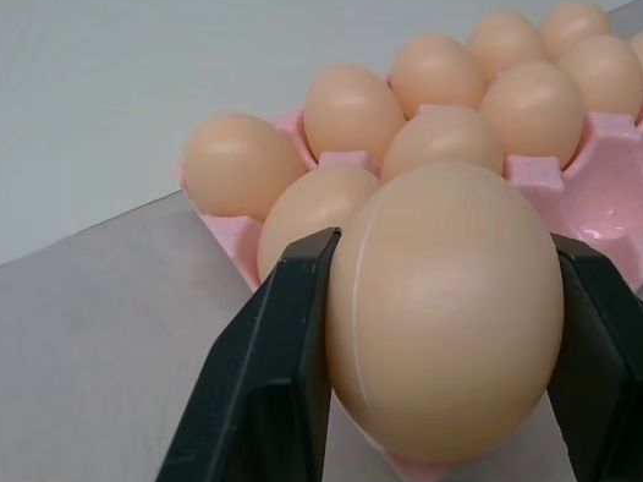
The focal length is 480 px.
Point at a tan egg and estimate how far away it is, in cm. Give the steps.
Position in the image: (241, 163)
Edge pixels: (199, 211), (272, 126)
Size in the image = √((272 − 199)² + (211 − 126)²) = 112 px
Physical size ≈ 4.1 cm
Depth = focal length × physical size ÷ size in the image = 480 × 4.1 ÷ 112 = 17.6 cm
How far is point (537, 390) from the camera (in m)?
0.074
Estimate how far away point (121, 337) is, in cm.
16.2
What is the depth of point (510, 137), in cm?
18.0
